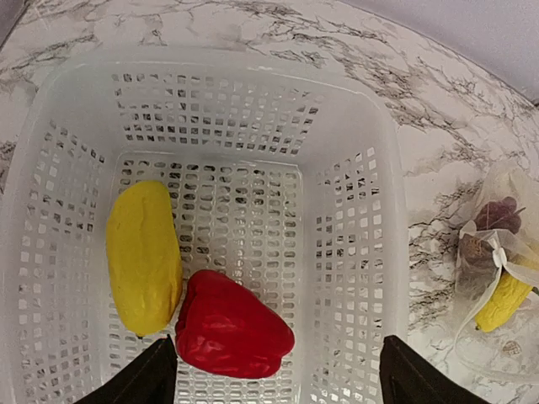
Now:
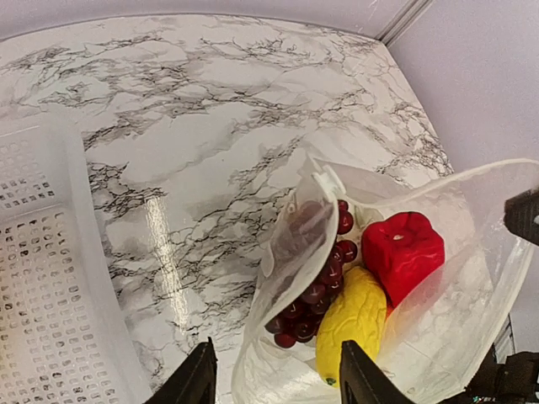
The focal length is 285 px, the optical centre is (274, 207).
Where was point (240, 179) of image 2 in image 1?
[441, 202]
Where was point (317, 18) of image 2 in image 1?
[497, 70]
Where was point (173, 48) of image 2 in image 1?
[397, 56]
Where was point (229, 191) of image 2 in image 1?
[433, 209]
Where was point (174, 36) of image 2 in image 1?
[397, 45]
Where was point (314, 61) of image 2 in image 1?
[495, 113]
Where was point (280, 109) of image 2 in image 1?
[472, 150]
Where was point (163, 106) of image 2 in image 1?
[392, 110]
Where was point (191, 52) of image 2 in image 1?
[412, 67]
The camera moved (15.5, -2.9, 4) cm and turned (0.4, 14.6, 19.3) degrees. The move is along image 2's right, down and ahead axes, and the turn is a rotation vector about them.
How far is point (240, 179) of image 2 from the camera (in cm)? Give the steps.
In image 1: (441, 202)
Lens distortion: too large to triangulate
Estimated depth ≈ 32.9 cm
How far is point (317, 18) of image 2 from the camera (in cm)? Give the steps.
In image 1: (497, 70)
Lens distortion: too large to triangulate
Estimated depth ≈ 51.6 cm
